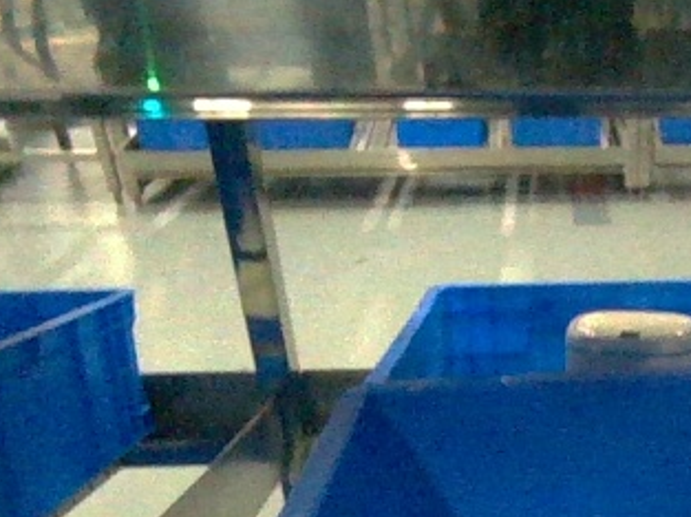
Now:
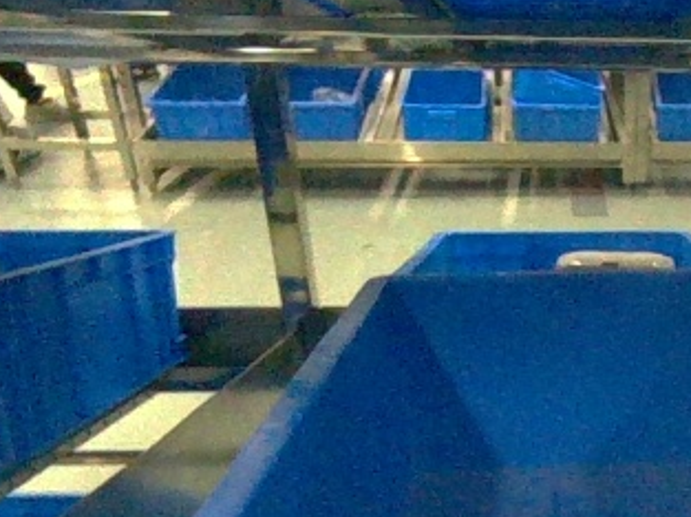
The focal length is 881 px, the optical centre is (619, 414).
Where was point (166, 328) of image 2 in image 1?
[126, 402]
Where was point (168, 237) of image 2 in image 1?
[127, 297]
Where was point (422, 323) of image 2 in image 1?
[411, 441]
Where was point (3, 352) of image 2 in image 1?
out of view
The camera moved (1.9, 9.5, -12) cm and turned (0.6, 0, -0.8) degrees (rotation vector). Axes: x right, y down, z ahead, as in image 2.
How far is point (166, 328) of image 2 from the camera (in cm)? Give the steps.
Match in image 1: (126, 402)
Lens distortion: small
With the camera's turn undone = (126, 402) rotated by (-0.6, 0, 0.8) degrees = (126, 404)
Parallax in y = 404 - 328 = 76 px
Pixels from centre = 404 - 414 = -10 px
Depth = (focal length * move down - pixels from centre * move ahead) / parallax = (881 * 9.5 - (-10) * (-12)) / 76 = (8369.5 - 120) / 76 = 8249.5 / 76 = 108.5 cm
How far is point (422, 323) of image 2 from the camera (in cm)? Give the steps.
Match in image 1: (411, 441)
Lens distortion: small
With the camera's turn undone = (411, 441) rotated by (-0.6, 0, 0.8) degrees = (411, 447)
Parallax in y = 447 - 323 = 124 px
Pixels from centre = 447 - 414 = 33 px
Depth = (focal length * move down - pixels from centre * move ahead) / parallax = (881 * 9.5 - 33 * (-12)) / 124 = (8369.5 - (-396)) / 124 = 8765.5 / 124 = 70.7 cm
